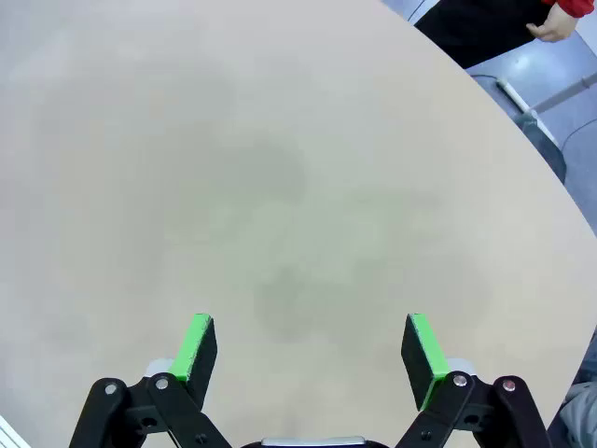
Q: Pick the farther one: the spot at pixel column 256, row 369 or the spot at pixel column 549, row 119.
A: The spot at pixel column 549, row 119
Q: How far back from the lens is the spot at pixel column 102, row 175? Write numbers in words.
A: Twenty-four centimetres
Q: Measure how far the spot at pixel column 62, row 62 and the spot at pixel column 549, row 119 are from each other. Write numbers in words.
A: Two hundred eighteen centimetres
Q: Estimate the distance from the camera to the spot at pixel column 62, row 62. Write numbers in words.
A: Twenty-four centimetres
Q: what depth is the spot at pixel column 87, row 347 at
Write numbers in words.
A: Twenty-two centimetres
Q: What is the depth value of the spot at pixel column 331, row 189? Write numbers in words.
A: Twenty-eight centimetres
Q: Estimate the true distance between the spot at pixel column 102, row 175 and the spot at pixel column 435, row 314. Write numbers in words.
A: Thirty-one centimetres
